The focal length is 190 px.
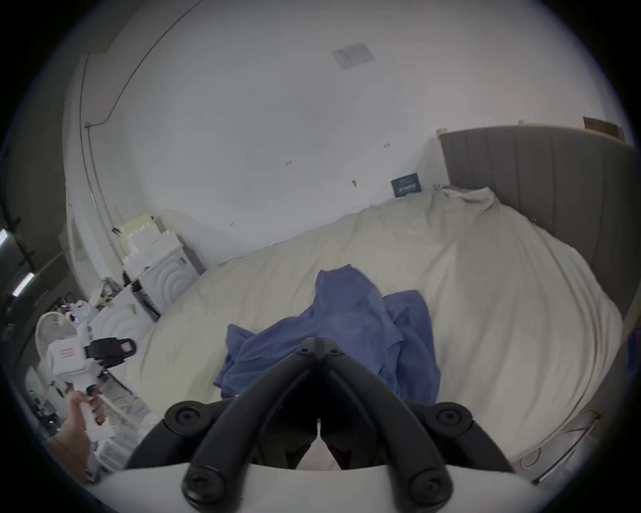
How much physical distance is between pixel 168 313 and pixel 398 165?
1.791 metres

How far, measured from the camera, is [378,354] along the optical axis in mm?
289

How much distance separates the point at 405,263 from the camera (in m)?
0.504

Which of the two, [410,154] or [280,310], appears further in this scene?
[410,154]

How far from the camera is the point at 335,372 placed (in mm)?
71

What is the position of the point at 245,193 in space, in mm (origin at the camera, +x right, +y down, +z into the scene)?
(-549, -460, 1263)

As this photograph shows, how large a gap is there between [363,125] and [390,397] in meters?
1.234

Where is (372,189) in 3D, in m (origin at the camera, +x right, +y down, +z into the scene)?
(0.328, -0.426, 1.119)

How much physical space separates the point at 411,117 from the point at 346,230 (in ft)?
2.699

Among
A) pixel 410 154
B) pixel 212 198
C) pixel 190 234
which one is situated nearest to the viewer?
pixel 410 154

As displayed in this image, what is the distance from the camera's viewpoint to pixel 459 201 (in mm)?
626

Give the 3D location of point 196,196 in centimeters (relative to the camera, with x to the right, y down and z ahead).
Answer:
(-104.8, -50.8, 132.8)

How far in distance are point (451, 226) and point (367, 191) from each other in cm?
69.4

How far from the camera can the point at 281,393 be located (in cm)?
5.7

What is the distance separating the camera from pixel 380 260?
0.577 meters

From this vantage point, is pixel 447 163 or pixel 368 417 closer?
pixel 368 417

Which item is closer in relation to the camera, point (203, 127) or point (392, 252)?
point (392, 252)

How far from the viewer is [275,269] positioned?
87.9 cm

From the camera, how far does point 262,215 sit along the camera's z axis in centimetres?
132.8

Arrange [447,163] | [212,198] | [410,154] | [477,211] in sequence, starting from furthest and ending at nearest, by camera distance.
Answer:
[212,198]
[410,154]
[447,163]
[477,211]

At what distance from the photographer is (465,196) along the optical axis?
1.997 feet

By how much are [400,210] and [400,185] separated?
0.339 metres

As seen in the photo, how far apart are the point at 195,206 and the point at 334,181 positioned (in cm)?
119.4
